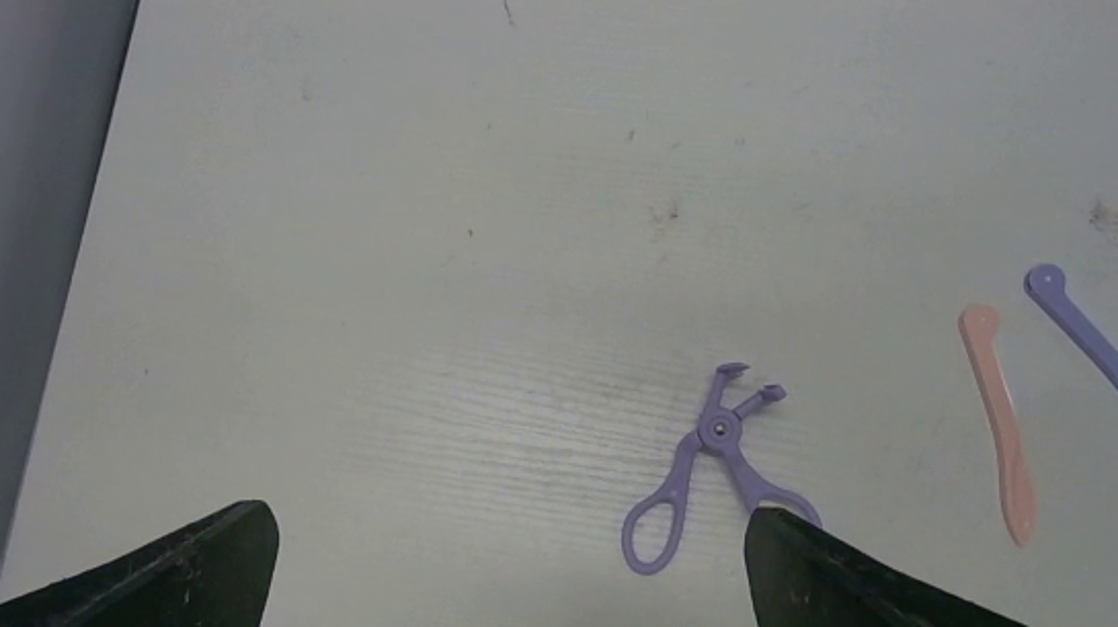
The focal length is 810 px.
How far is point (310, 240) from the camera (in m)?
0.384
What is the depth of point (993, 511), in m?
0.341
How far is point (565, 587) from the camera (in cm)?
35.2
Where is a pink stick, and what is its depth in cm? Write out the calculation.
Pixel: (1014, 462)
Opposite edges: (974, 303), (1029, 537)
Apparent span = √((1029 − 974)² + (537 − 303)²) = 240 px
Actual span ≈ 10.4 cm
Depth = focal length × actual span / apparent span = 810 × 10.4 / 240 = 35.1 cm
